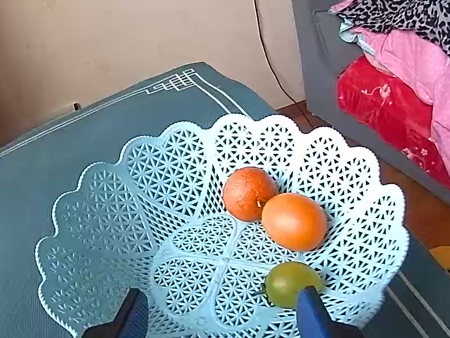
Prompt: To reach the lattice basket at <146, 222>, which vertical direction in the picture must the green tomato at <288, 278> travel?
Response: up

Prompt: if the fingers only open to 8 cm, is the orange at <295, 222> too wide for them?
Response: nope

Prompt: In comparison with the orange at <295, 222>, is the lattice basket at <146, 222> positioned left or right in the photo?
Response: left

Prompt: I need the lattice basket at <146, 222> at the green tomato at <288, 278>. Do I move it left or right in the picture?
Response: right

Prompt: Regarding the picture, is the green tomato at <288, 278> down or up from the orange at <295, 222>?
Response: down

